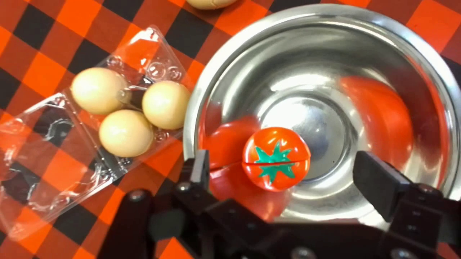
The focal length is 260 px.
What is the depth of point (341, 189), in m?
0.25
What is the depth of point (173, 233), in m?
0.12
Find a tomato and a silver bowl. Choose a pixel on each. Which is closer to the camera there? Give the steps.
Tomato: pixel (276, 164), depth ≈ 20.1 cm
Silver bowl: pixel (281, 73), depth ≈ 23.6 cm
Compare the depths: 20.1 < 23.6
Answer: tomato
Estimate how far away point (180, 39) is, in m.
0.28
